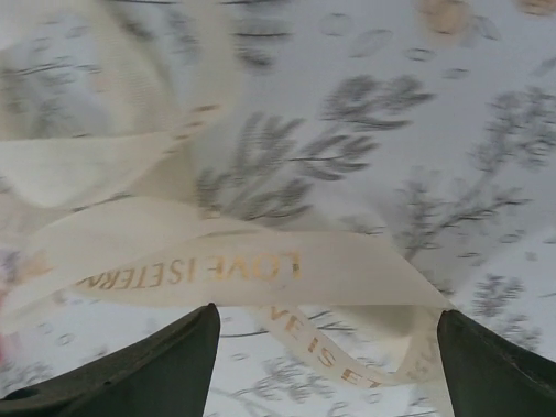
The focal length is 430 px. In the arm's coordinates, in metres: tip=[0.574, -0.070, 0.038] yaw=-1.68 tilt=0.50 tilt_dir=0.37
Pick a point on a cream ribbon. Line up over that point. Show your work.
Cream ribbon: pixel (231, 264)
Where the gripper would land: (335, 301)
Error right in the image ≈ -0.040 m
Error up in the image ≈ 0.012 m
Image right, in the arm's axes = (cos(yaw), sin(yaw)) = (cos(-1.68), sin(-1.68)) = (-0.109, -0.994)
Image up, in the arm's axes = (-sin(yaw), cos(yaw)) = (0.994, -0.109)
Move = error right × image right + error up × image up = -0.040 × (-0.109, -0.994) + 0.012 × (0.994, -0.109) = (0.016, 0.038) m
Goal = tip + move = (0.574, -0.070) + (0.016, 0.038) = (0.590, -0.032) m
Length of the move = √(0.016² + 0.038²) = 0.041 m
Already lined up (within 0.02 m)? 0.041 ≥ 0.02, so no
